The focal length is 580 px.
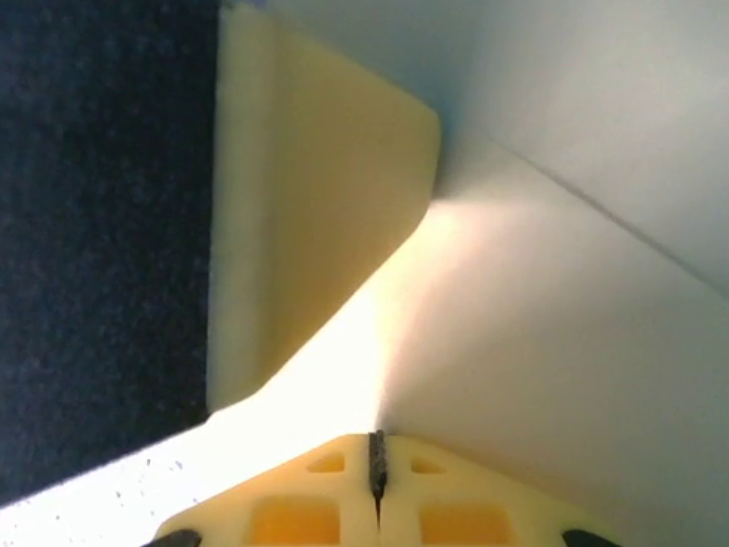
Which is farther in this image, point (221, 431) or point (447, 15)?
point (221, 431)

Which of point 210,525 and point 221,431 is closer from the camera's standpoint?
point 210,525

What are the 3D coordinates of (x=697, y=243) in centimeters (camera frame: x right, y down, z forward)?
(3.6, -0.3, 6.3)

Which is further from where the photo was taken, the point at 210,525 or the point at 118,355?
the point at 210,525

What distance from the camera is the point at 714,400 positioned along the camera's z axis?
0.217 ft

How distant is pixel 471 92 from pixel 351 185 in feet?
0.088

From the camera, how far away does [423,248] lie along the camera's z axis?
81mm

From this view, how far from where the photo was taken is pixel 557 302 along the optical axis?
0.073 metres

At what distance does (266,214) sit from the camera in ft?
0.150

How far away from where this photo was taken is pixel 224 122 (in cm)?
4.1

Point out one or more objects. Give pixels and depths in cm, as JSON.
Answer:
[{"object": "paper", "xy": [607, 186], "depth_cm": 6.6}]

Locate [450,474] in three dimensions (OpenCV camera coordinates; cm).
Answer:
(1.1, 2.6, 7.7)

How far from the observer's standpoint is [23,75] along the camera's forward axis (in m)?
0.035

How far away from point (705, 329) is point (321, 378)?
5.8 centimetres

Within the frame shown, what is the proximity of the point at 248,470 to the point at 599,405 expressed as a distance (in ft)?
0.234

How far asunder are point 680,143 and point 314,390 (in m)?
0.067

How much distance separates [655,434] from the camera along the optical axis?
0.233ft

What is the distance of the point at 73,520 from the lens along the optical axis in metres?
0.167
